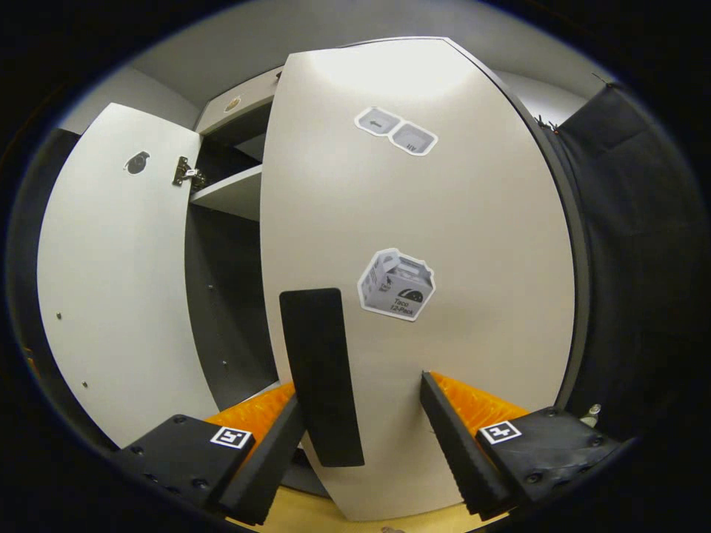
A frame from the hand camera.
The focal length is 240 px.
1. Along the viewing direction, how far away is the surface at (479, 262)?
14.6 centimetres.
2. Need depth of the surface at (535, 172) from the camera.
14.4 centimetres.
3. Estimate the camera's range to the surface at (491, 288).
14.4 centimetres.
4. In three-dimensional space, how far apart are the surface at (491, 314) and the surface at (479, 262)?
4.2 centimetres.
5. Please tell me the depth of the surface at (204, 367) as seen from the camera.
29.8 centimetres.
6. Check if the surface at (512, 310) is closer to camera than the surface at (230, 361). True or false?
True.
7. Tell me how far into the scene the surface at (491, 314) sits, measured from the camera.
14.2 centimetres.
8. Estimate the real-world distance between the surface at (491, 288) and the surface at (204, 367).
41.7 centimetres.
